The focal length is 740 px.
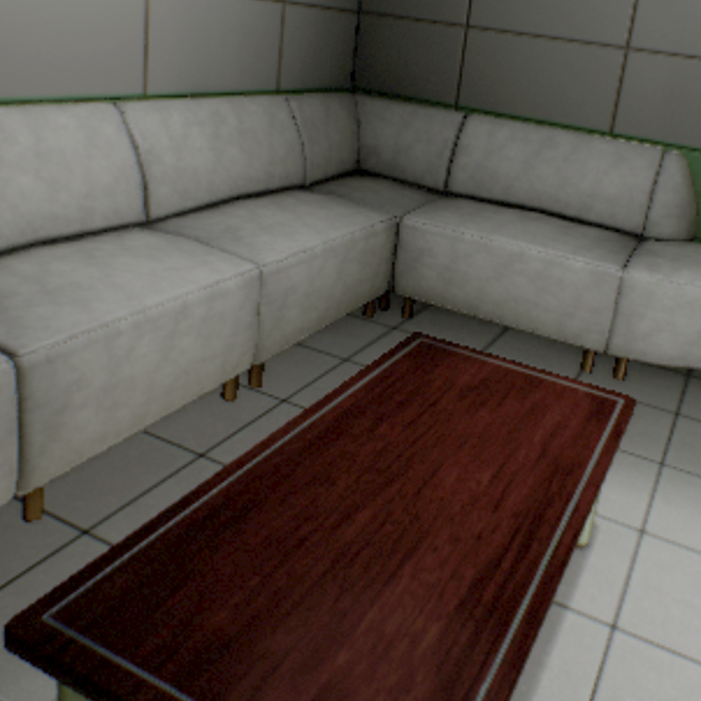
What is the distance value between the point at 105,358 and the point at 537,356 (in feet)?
7.37

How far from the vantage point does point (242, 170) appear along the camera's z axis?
3.69 meters

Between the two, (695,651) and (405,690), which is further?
(695,651)

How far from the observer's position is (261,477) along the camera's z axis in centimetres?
184

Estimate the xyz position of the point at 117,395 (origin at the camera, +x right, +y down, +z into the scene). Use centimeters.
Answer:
(-72, 12, 253)

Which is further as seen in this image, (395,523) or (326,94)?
(326,94)

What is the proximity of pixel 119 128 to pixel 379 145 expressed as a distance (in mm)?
1881

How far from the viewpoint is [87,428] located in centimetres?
246

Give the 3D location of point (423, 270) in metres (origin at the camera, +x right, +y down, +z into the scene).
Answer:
(0.41, -0.45, 3.96)

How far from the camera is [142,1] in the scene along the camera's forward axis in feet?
10.4

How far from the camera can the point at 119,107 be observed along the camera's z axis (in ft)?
10.3

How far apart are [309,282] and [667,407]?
1785 millimetres

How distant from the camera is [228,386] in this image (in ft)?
10.4

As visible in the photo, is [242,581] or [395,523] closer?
[242,581]

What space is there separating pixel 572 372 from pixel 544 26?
2044 millimetres

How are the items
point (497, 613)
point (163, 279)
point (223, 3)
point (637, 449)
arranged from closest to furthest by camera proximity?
point (497, 613), point (163, 279), point (637, 449), point (223, 3)

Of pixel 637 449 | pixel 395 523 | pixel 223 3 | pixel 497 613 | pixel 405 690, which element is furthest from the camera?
pixel 223 3

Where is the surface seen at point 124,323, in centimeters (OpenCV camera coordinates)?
(-70, -11, 247)

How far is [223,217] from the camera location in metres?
3.41

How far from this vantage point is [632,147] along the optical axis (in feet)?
12.8

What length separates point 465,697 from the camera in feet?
4.33

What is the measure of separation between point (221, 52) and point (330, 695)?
3.20 metres

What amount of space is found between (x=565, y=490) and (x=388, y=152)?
312 centimetres
